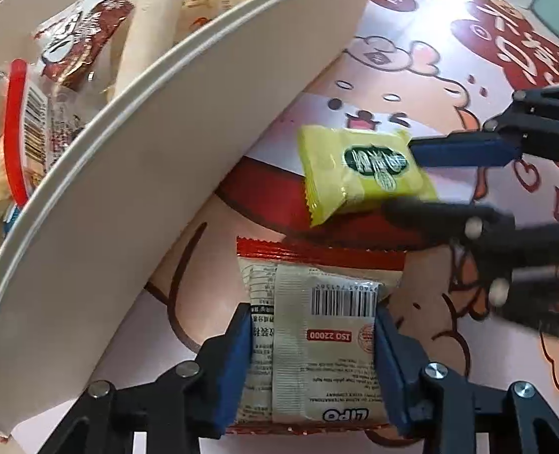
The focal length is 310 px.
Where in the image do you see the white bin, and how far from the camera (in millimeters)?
(149,175), 84 millimeters

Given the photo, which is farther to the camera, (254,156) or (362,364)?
(254,156)

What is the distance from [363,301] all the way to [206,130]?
0.271 ft

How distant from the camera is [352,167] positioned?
0.130 metres

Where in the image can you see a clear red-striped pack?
(14,130)

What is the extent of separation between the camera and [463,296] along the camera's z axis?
132 millimetres

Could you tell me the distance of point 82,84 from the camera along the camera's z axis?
0.122 metres

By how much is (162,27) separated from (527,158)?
23.8 cm

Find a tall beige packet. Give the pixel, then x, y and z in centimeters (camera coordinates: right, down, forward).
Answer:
(155, 6), at (-4.6, -7.7, 8.1)

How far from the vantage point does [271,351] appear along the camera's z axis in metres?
0.106

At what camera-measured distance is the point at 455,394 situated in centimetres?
6.1

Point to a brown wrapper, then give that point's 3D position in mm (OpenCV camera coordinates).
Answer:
(79,36), at (-110, -101, 115)

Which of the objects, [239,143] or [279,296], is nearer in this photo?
[279,296]

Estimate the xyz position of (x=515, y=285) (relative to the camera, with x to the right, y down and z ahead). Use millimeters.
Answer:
(77, 19, 77)

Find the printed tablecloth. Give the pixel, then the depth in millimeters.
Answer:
(409, 21), 215 millimeters

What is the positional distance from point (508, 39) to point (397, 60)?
21.1 centimetres

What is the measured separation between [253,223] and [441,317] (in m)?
0.101

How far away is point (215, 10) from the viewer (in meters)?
0.145

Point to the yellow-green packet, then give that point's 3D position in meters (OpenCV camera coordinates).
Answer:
(359, 174), at (0.034, -0.023, 0.129)

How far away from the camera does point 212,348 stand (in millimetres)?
91

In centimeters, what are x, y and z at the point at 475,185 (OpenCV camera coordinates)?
(11.7, -2.6, 15.6)

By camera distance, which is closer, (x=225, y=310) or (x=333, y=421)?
(x=333, y=421)

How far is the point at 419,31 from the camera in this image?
0.691 feet
